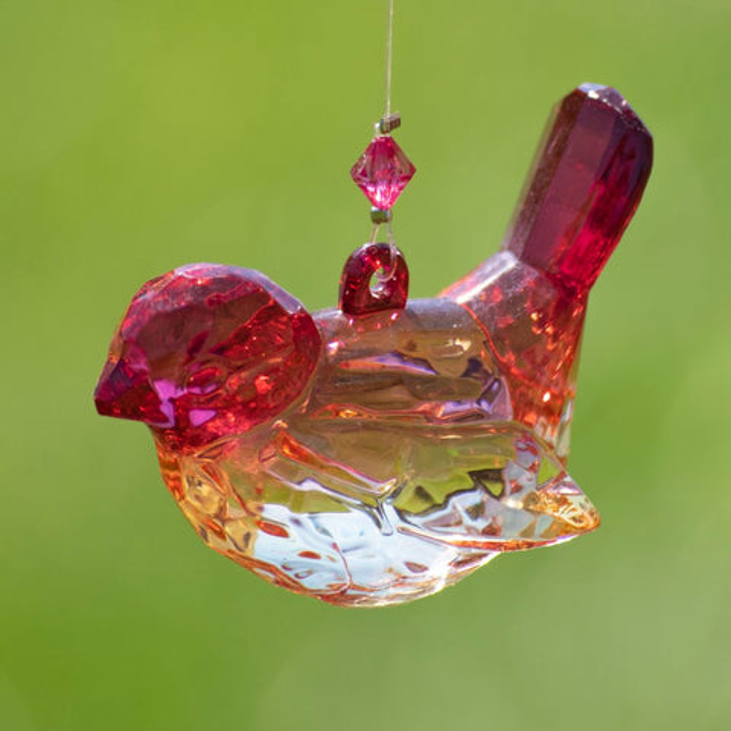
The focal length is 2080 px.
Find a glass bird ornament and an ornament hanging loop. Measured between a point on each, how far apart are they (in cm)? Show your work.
Glass bird ornament: pixel (387, 390), depth ≈ 30.2 cm
Ornament hanging loop: pixel (372, 284), depth ≈ 30.7 cm
Difference in the image plane ≈ 1.6 cm
Depth difference = 30.7 − 30.2 = 0.5 cm
Total distance = √(difference in the image plane² + depth difference²) = √(1.6² + 0.5²) = 1.7 cm
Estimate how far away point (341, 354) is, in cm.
30.3
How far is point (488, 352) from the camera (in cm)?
31.1
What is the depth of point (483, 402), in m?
0.31
